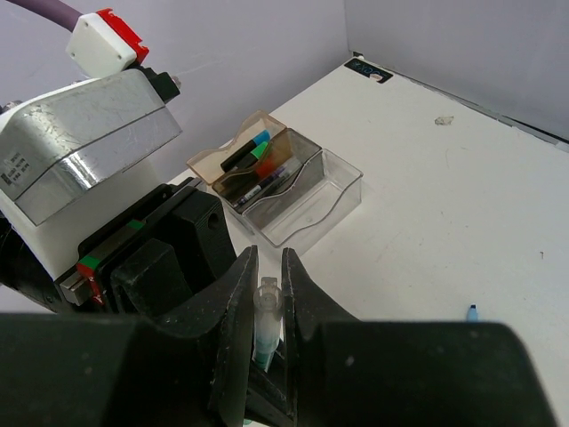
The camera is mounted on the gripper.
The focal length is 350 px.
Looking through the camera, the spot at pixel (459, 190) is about 0.477 meters away.
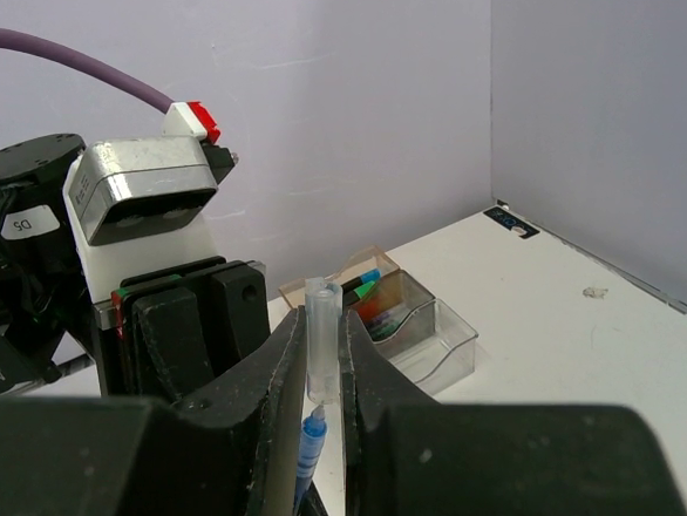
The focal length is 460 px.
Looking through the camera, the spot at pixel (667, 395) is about 0.480 meters away.
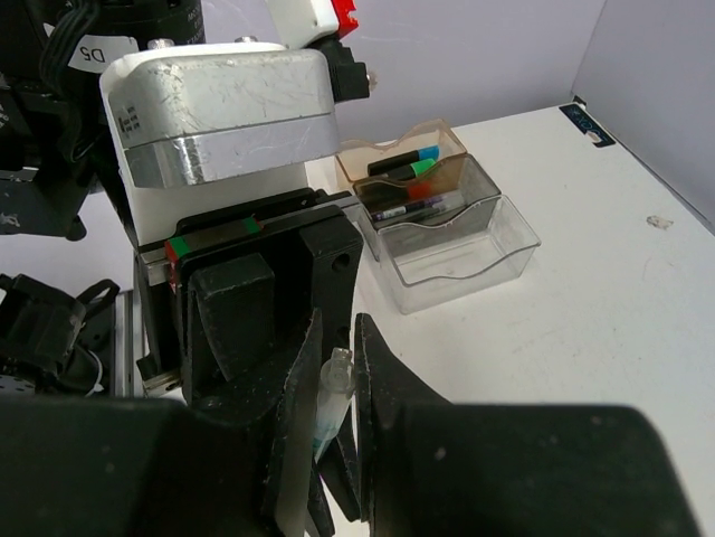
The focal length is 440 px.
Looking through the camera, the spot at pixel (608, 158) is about 0.586 meters away.
